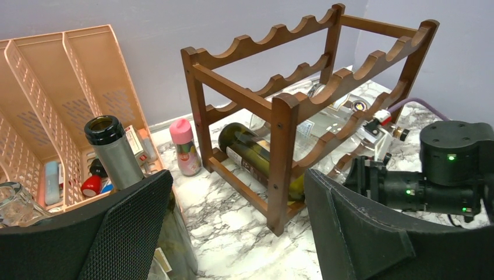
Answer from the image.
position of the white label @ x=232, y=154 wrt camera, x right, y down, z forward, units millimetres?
(-34, 23, 504)
